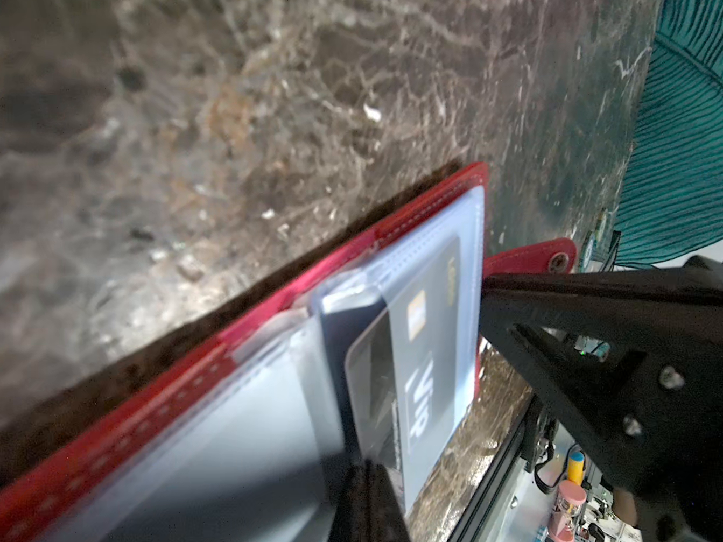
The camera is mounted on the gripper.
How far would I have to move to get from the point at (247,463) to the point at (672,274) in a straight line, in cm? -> Approximately 15.4 centimeters.
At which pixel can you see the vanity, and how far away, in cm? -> The camera can't see the vanity from here.
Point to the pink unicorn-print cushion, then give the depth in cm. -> There isn't a pink unicorn-print cushion in this view.
